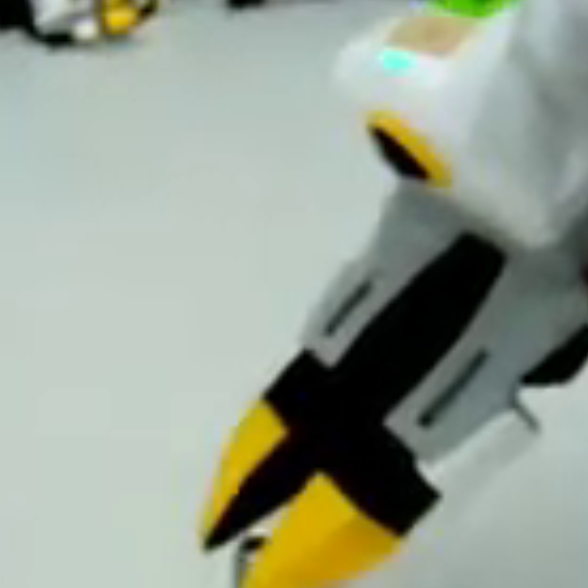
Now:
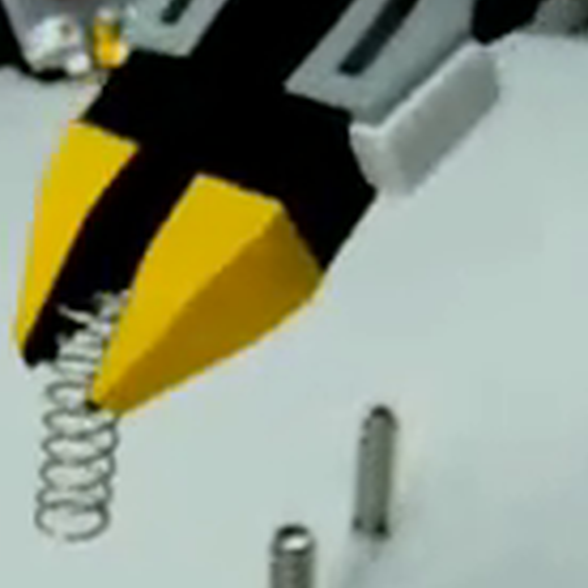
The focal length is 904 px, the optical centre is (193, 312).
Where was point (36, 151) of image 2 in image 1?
[38, 117]
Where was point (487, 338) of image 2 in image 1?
hidden
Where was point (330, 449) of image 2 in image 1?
hidden
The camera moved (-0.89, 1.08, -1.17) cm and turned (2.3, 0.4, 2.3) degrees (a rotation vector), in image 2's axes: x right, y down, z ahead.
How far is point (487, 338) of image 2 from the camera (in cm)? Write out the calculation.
Match in image 1: hidden, so can't triangulate
Estimated depth ≈ 51.6 cm
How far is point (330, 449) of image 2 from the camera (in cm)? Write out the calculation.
Match in image 1: hidden, so can't triangulate
Estimated depth ≈ 42.5 cm
